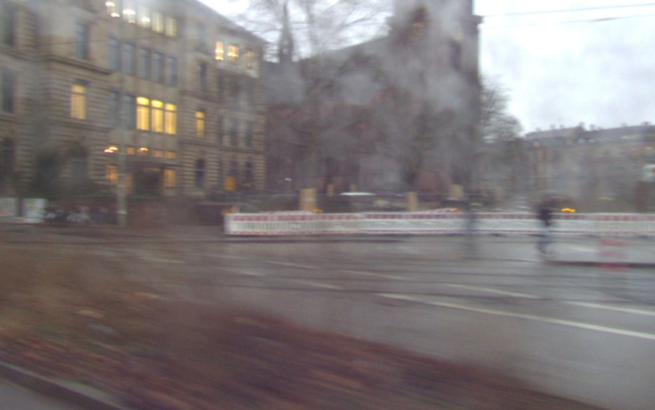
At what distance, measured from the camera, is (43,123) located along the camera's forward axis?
35.8 m

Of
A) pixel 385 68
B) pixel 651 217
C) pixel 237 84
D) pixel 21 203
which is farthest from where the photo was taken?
pixel 385 68

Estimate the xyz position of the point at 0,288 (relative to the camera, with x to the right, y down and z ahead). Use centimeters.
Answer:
(-498, 124, 895)

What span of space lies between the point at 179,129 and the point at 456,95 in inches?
996

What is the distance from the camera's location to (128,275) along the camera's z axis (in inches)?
308

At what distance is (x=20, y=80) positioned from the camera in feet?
134

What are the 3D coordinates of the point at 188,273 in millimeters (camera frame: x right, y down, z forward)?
(-3050, 1448, 12991)

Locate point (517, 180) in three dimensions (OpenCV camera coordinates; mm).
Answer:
(24318, -3164, 76366)

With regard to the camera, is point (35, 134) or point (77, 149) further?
point (35, 134)

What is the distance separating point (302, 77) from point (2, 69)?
20.4 meters

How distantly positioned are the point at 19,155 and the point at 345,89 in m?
23.2

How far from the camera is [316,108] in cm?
4177

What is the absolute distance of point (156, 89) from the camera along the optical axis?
5213cm

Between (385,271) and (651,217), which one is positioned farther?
(651,217)

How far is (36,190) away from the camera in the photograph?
3862cm

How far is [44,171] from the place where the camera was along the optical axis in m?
35.9

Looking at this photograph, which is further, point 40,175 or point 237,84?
point 237,84

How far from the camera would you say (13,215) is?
34.9 meters

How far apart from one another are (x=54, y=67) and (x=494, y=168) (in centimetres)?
5672

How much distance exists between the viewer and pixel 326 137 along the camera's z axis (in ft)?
155

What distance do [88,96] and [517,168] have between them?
5381cm

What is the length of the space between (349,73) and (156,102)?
19593 millimetres

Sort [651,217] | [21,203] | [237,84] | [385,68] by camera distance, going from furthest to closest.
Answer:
[385,68], [237,84], [21,203], [651,217]
